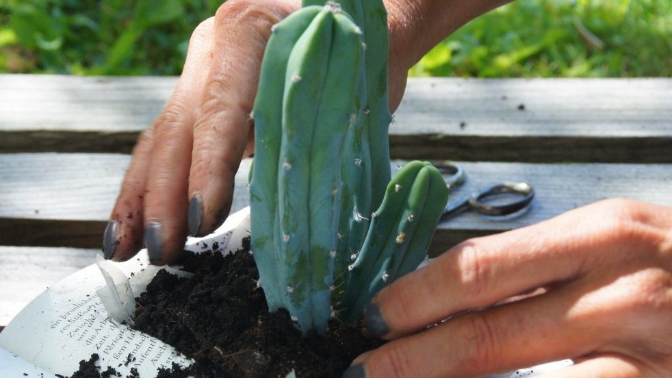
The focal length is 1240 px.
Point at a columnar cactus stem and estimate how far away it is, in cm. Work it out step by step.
Pixel: (304, 158)
Edges: (302, 328), (314, 8)
Apparent size = sqrt((314 - 302)**2 + (328 - 8)**2) = 320 px
Real size ~ 13.5 cm
Depth = focal length * real size / apparent size = 1240 * 13.5 / 320 = 52.3 cm
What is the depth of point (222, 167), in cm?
59.0
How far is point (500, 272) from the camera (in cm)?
53.6
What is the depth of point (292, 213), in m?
0.541
